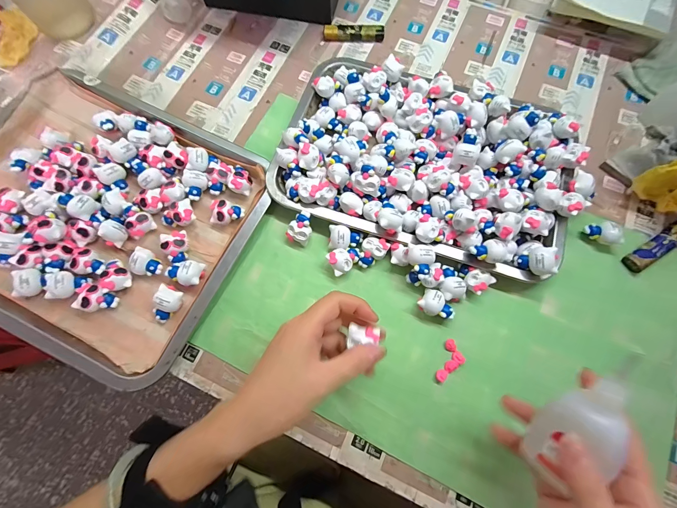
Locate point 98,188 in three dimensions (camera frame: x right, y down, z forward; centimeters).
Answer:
(-25.3, -6.9, 33.2)

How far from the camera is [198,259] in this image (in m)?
0.331

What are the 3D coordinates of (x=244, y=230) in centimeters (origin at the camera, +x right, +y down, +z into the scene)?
(-9.7, -2.5, 32.3)

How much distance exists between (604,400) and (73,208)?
0.453 metres

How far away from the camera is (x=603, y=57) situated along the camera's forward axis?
409 millimetres

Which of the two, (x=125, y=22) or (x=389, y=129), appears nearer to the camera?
(x=389, y=129)

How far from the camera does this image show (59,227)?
0.302 meters

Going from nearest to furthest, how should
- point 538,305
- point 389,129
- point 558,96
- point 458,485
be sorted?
point 458,485
point 538,305
point 389,129
point 558,96

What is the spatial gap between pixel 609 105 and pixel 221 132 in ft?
1.579

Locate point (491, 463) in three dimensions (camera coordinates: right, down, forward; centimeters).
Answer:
(13.0, 17.8, 26.7)

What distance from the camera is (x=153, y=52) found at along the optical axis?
42.1 cm

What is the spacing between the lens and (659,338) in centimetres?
30.2

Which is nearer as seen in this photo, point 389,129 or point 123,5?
point 389,129

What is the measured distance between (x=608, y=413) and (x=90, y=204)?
44.9 centimetres

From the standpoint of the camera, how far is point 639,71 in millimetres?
389

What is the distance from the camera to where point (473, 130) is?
333 mm

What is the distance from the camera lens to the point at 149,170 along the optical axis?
0.336 m

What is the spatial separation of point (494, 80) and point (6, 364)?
5.113 ft

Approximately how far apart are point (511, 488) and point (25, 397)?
4.611 ft

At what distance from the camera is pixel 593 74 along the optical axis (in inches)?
15.88

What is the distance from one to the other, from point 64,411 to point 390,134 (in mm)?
1306

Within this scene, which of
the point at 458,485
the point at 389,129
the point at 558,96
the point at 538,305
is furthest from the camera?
the point at 558,96

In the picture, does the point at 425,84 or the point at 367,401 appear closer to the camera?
the point at 367,401
